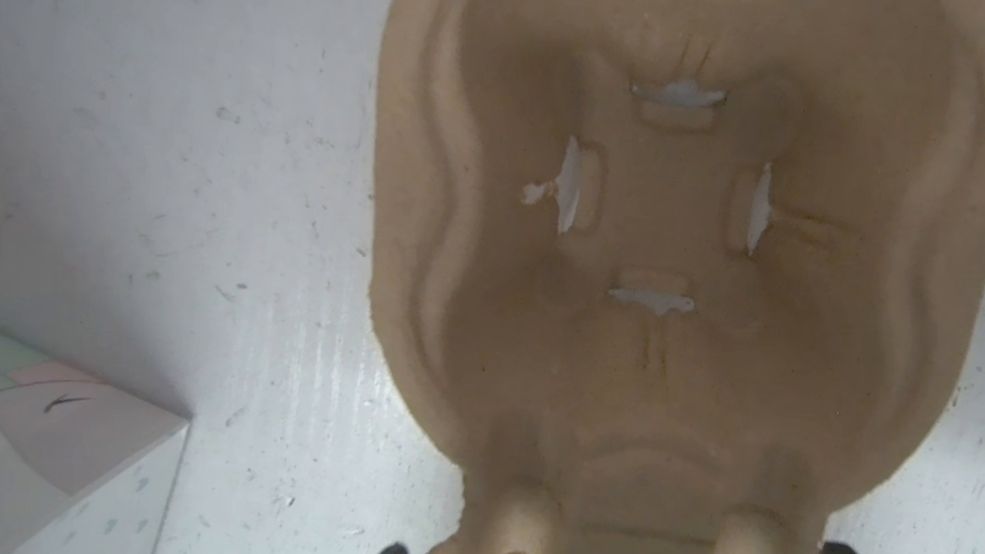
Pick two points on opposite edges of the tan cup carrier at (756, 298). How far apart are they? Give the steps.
Real size ≈ 9.4 cm
Endpoints: (370, 288), (978, 305)
Size in the image = sqrt((978 - 370)^2 + (305 - 288)^2) = 608 px
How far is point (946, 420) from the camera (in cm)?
14.7
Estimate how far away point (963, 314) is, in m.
0.085
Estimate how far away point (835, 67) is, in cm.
9.5
